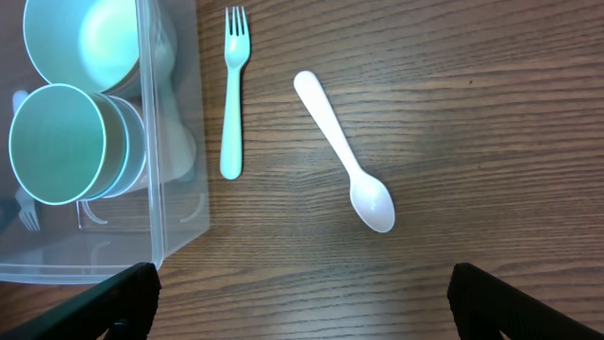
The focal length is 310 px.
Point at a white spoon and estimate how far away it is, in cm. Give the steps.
Position in the image: (370, 196)
Opposite edges: (306, 71), (386, 231)
Size in the image = sqrt((386 - 306)**2 + (231 - 71)**2) = 179 px
Real size ~ 15.8 cm
Distance = focal length * real size / size in the image = 310 * 15.8 / 179 = 27.4 cm
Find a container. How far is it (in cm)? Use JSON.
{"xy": [106, 234], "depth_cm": 33.0}
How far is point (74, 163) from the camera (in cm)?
22.9
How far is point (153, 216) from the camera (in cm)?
21.1
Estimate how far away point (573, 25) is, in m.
0.24
